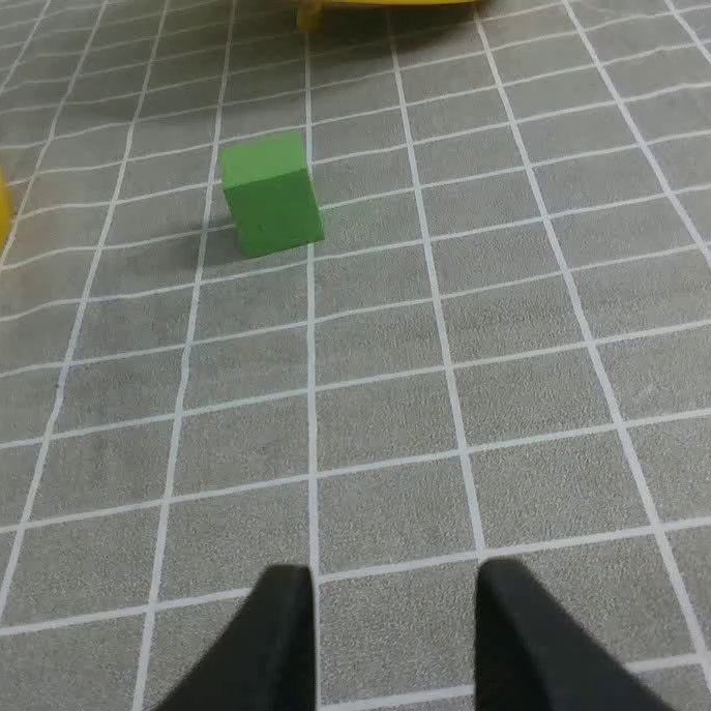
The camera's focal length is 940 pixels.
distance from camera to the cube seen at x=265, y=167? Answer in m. Looks like 0.384 meters.
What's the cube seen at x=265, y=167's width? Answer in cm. Around 3.5 centimeters across.
